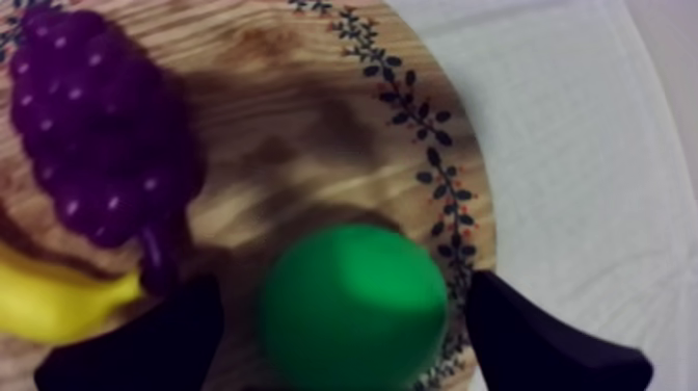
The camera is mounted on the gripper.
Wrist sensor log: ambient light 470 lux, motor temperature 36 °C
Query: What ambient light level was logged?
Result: 470 lux
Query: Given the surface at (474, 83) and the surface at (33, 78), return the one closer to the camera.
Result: the surface at (33, 78)
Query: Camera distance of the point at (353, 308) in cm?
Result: 11.2 cm
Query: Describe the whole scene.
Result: A round, wood-patterned surface with a leafy vine border rests on white material. On it are a bunch of shiny purple grapes, a yellow object partly out of view, and a smooth, rounded green object. Two dark gripper fingers reach in from the bottom, one on each side of the green object.
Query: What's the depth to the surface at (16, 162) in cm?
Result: 13.2 cm
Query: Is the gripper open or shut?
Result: The gripper is open.
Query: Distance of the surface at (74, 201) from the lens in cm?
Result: 9.9 cm
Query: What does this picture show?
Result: A close view from a gripper shows a rounded green object between two dark fingers, with toy-like purple grapes and something yellow nearby on a wood-patterned round surface.
